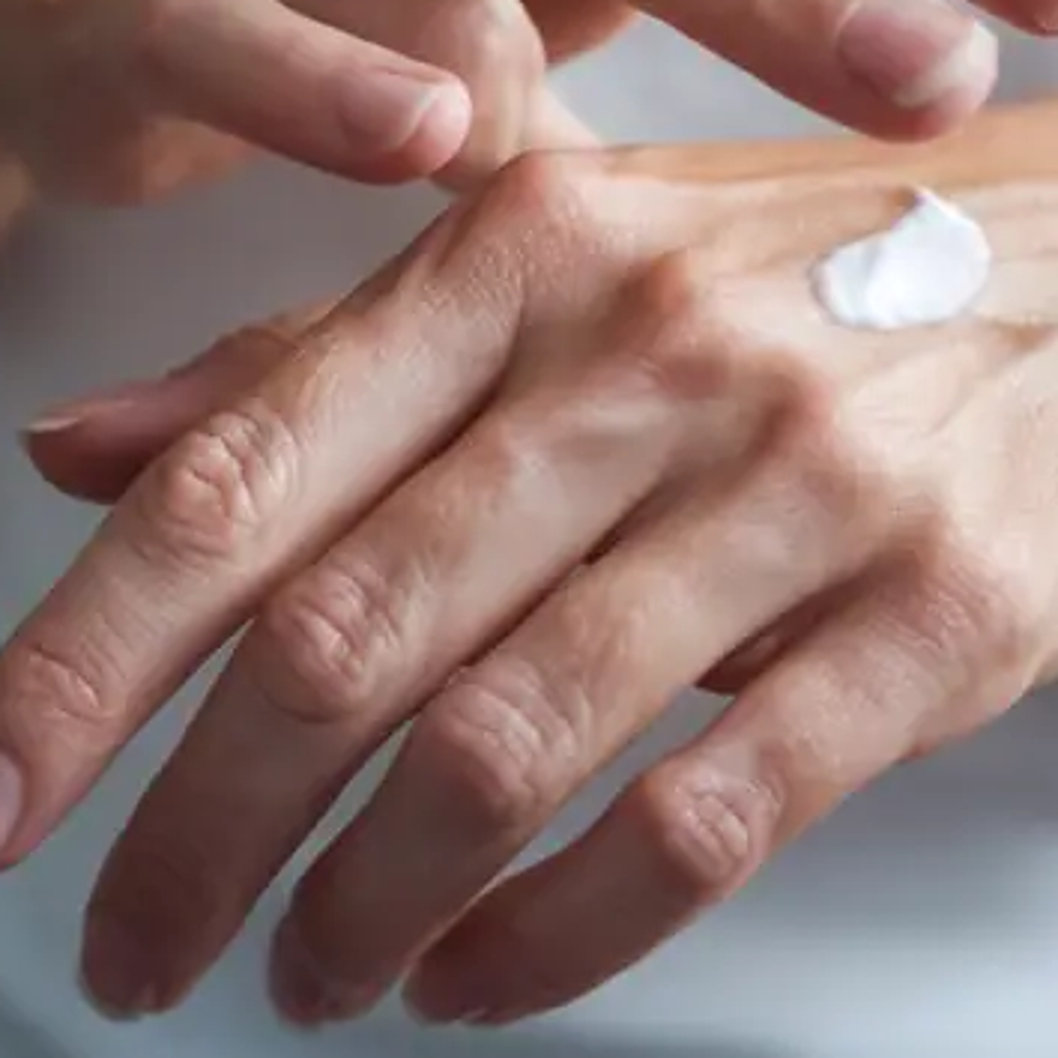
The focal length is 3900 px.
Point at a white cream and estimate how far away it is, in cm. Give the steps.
Pixel: (907, 270)
Endpoints: (820, 303), (987, 240)
Size in the image = √((987 − 820)² + (303 − 240)²) = 178 px
Actual size ≈ 1.8 cm
Distance = focal length × actual size / size in the image = 3900 × 1.8 / 178 = 39.4 cm
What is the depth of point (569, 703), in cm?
36.8
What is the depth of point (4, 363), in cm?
49.3
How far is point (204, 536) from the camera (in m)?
0.37
